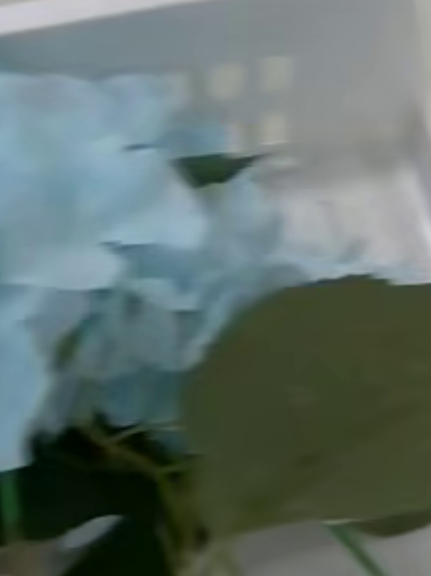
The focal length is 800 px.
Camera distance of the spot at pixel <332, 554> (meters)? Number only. 0.35
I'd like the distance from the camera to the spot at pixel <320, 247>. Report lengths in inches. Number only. 15
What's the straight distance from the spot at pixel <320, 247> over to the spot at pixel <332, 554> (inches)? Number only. 6
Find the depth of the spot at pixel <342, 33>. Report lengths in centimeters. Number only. 36
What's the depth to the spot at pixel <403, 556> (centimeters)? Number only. 35
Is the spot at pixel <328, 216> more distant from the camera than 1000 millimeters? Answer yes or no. No.
